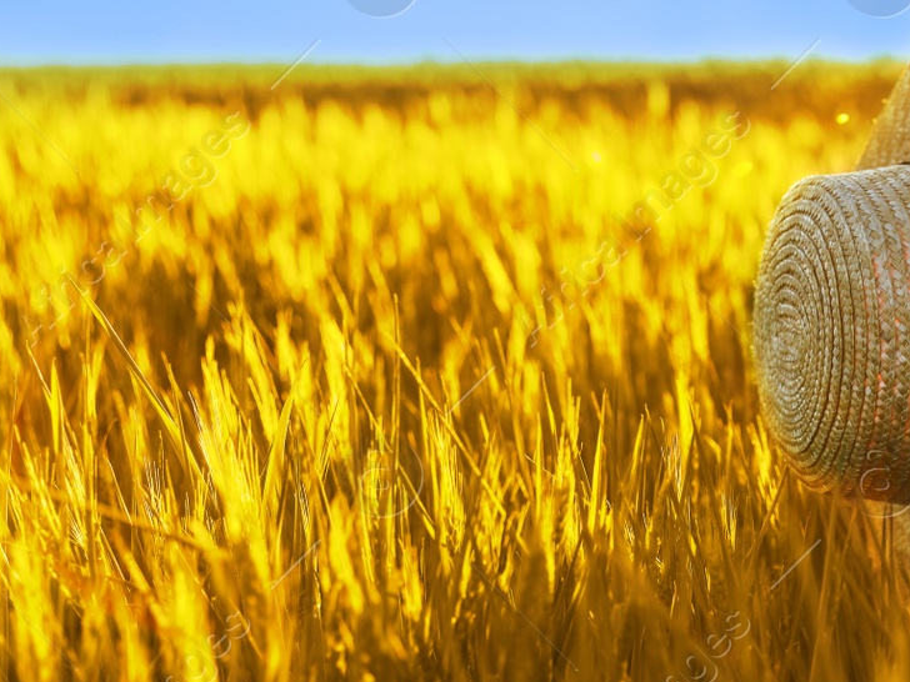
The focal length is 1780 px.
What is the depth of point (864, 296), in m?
0.904
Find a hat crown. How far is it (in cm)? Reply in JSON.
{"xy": [871, 334], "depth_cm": 90.5}
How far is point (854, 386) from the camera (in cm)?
90.9
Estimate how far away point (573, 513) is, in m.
0.940
